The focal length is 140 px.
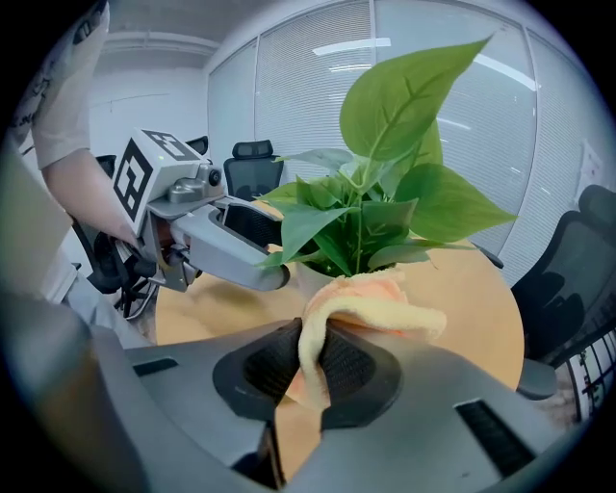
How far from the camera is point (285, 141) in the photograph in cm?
107.5

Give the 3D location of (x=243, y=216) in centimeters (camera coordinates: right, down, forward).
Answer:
(-8.1, -3.6, 16.3)

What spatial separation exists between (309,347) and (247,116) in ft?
6.075

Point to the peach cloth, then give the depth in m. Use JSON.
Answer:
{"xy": [370, 303], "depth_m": 0.088}

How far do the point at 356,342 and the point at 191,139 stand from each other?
266.9 cm

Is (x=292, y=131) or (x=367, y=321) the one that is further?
(x=292, y=131)

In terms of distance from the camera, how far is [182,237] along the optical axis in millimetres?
95

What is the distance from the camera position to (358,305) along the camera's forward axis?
0.088 meters

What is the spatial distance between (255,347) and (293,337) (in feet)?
0.103

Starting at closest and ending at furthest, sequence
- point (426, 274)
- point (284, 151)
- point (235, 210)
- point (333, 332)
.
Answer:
point (333, 332) → point (235, 210) → point (426, 274) → point (284, 151)

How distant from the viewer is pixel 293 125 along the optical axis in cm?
97.9

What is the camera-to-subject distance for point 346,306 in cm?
8.9

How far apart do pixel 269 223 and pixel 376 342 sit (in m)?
0.154

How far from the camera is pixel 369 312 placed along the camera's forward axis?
0.280ft

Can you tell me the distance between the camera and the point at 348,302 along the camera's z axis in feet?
0.297

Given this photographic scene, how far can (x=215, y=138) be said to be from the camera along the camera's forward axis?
1499 mm

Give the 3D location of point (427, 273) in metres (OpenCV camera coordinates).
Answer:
(0.271, 0.063, 0.280)

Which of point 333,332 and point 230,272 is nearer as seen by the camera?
point 333,332
